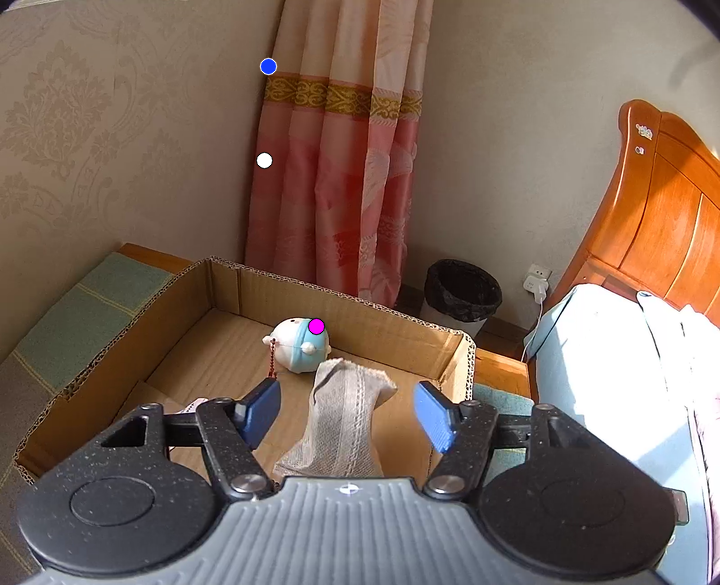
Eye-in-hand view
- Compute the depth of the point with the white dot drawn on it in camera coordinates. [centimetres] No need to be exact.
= 66
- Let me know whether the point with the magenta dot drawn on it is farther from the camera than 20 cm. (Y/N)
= Y
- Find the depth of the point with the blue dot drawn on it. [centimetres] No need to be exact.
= 56
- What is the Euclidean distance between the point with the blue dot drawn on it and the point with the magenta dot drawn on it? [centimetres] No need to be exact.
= 61
